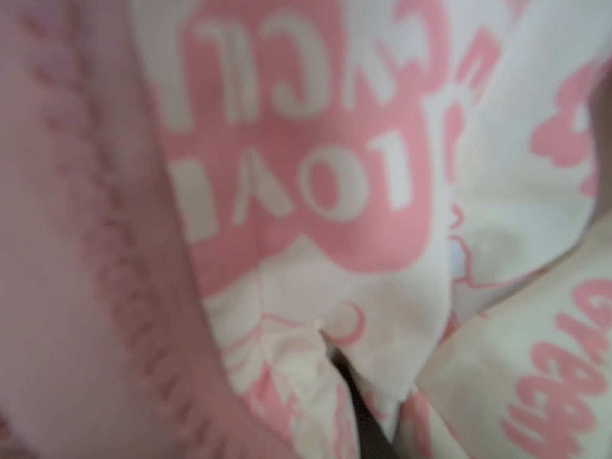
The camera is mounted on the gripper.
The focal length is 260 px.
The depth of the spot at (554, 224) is 0.069 m.
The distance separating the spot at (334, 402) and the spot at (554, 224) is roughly 0.073 m.
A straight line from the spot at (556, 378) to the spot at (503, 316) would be 0.016 m long.
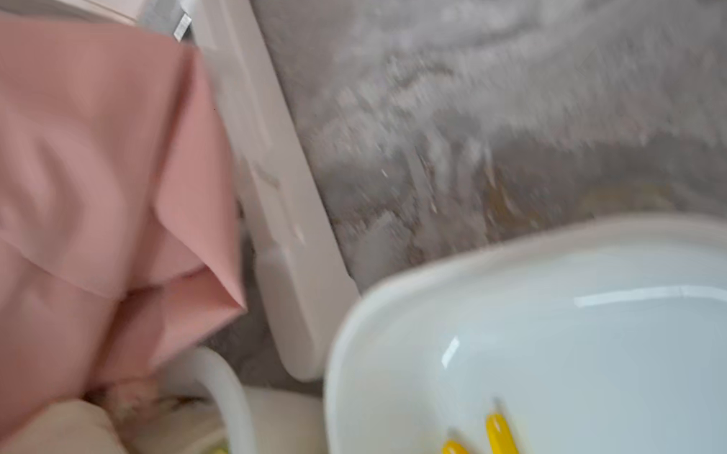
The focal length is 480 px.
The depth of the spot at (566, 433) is 0.199 m.
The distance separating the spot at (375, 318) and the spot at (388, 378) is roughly 0.036 m.
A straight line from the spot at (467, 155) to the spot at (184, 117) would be 0.131 m long.
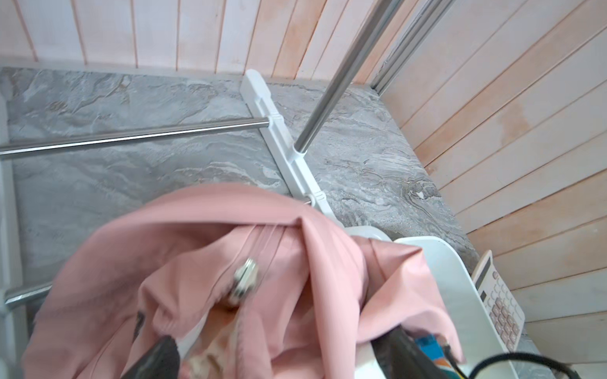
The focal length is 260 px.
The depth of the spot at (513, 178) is 0.593 m.
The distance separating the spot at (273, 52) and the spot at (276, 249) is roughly 0.503 m.
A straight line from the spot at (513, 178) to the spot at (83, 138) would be 0.781 m long.
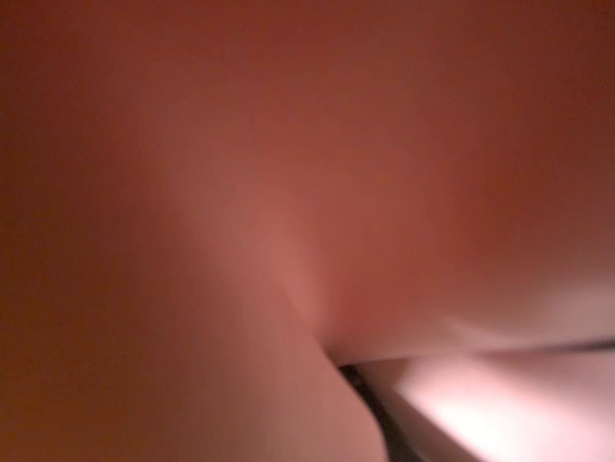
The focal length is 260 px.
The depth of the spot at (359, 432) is 0.060 m.
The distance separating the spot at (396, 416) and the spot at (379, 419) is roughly 0.006 m.
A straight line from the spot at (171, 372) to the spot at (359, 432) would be 0.046 m long.
